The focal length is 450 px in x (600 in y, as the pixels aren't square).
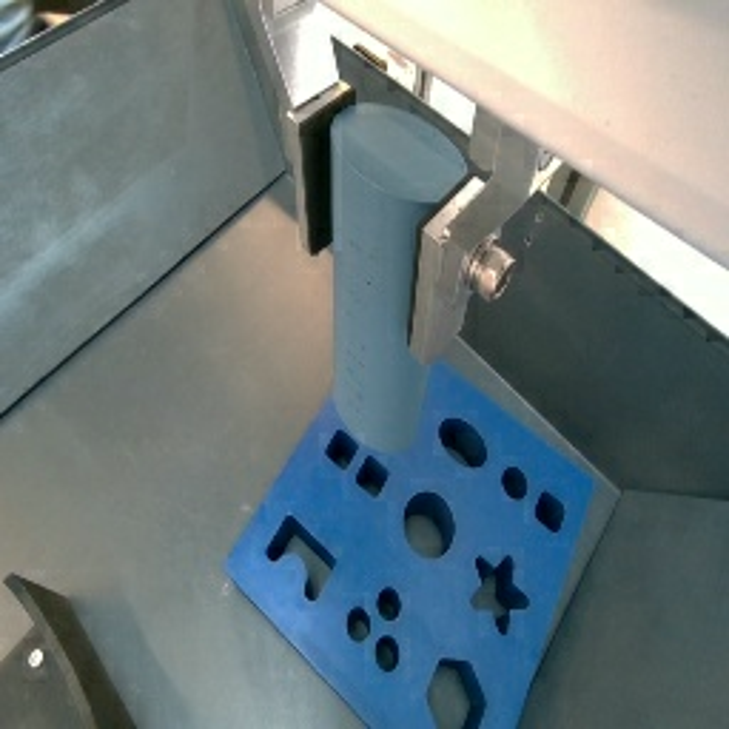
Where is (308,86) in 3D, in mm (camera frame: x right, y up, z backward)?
(-14, 61, -130)

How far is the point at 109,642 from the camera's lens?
375 millimetres

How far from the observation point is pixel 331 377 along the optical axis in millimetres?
479

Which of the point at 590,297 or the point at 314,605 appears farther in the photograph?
the point at 590,297

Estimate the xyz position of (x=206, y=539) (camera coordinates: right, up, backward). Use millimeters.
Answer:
(-139, -122, -410)

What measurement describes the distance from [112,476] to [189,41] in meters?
0.385

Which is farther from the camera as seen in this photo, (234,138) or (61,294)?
(234,138)

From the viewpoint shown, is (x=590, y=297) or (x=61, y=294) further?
(x=61, y=294)

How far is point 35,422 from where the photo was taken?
449mm

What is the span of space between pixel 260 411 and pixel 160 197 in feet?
0.757

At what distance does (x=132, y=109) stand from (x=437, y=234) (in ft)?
1.693

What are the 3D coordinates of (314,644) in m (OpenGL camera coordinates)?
(-0.031, -0.159, -0.332)

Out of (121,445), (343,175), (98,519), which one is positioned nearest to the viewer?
(343,175)

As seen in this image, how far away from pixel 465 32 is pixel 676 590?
0.401 metres

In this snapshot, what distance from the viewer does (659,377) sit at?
37.6 centimetres

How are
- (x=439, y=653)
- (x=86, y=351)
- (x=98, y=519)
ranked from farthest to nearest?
(x=86, y=351)
(x=98, y=519)
(x=439, y=653)

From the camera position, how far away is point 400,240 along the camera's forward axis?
12.0cm

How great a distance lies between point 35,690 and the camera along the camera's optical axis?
0.353 m

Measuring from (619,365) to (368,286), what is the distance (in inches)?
13.90

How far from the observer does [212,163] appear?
54.5 cm

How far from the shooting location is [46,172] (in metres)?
0.458

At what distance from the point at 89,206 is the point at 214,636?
0.362 meters

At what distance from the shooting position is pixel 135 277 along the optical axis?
0.505 metres
